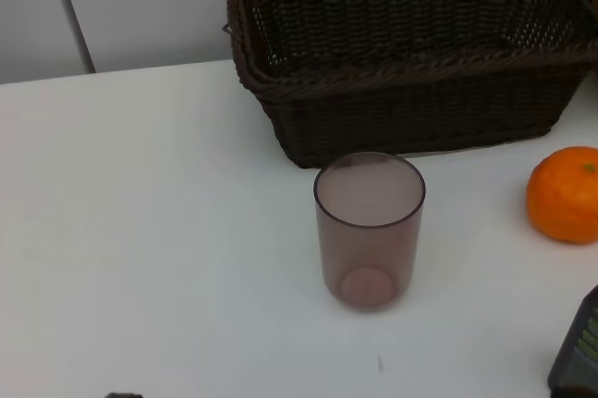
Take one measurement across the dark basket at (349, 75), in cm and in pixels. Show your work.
Actual size ≈ 26.7 cm
Edge pixels: (243, 83), (578, 83)
Size in the image = 578 − 243 = 335 px
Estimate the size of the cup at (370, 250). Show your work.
Actual size ≈ 10.9 cm
Edge pixels: (370, 153), (370, 309)
Size in the image = 309 − 153 = 156 px
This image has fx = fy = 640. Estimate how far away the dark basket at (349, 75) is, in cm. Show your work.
Depth = focal length × actual size / size in the image = 640 × 26.7 / 335 = 51.0 cm
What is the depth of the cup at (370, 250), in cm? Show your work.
Depth = focal length × actual size / size in the image = 640 × 10.9 / 156 = 44.7 cm
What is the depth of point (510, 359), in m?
0.428
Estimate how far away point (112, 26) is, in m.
0.672
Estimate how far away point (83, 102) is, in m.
0.630
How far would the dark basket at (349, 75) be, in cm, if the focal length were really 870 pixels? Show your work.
Depth = focal length × actual size / size in the image = 870 × 26.7 / 335 = 69.3 cm
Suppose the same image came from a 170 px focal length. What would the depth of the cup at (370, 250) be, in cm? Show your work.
Depth = focal length × actual size / size in the image = 170 × 10.9 / 156 = 11.9 cm
